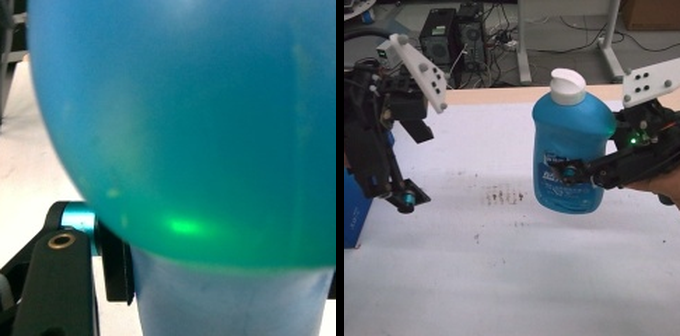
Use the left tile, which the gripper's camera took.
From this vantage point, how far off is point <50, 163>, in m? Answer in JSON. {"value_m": 0.361}
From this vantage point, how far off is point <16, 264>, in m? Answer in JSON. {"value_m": 0.075}
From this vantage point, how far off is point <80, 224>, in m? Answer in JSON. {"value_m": 0.084}
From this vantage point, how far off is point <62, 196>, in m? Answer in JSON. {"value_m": 0.322}
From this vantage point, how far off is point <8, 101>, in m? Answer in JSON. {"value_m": 0.463}
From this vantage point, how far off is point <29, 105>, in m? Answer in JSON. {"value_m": 0.451}
